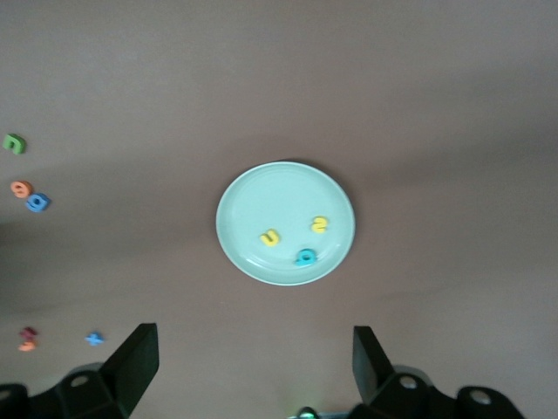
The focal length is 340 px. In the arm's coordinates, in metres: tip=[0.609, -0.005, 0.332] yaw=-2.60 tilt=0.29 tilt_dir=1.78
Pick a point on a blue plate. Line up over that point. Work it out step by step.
Blue plate: pixel (285, 217)
Where the gripper would land: (293, 165)
Error right in the image ≈ -0.012 m
Error up in the image ≈ -0.082 m
Image right, in the arm's axes = (cos(yaw), sin(yaw)) = (cos(-2.60), sin(-2.60)) = (-0.857, -0.516)
Image up, in the arm's axes = (-sin(yaw), cos(yaw)) = (0.516, -0.857)
Move = error right * image right + error up * image up = -0.012 * (-0.857, -0.516) + (-0.082) * (0.516, -0.857) = (-0.032, 0.076) m
Target = tip + move = (0.609, -0.005) + (-0.032, 0.076) = (0.577, 0.071) m
Length of the move = sqrt((-0.032)^2 + 0.076^2) = 0.082 m
Lined up before moving (within 0.02 m)? 0.082 >= 0.02, so no
